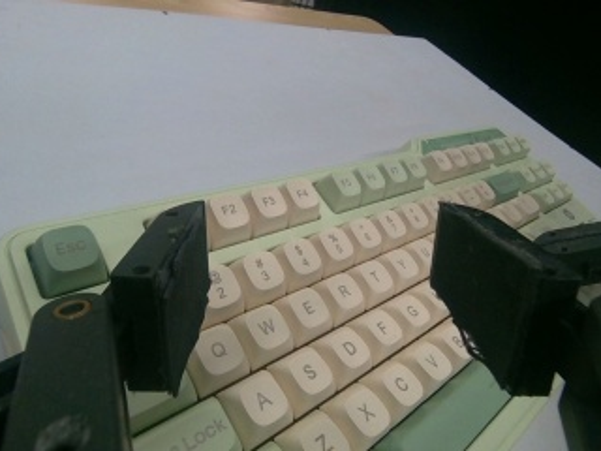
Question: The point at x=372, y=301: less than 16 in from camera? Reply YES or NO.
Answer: YES

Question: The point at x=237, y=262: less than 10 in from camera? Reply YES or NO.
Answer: YES

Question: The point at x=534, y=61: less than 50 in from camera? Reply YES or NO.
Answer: YES

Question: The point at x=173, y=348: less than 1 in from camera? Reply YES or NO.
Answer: NO

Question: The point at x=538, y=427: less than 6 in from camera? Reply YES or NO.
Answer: NO

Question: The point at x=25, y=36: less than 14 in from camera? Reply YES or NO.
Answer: YES

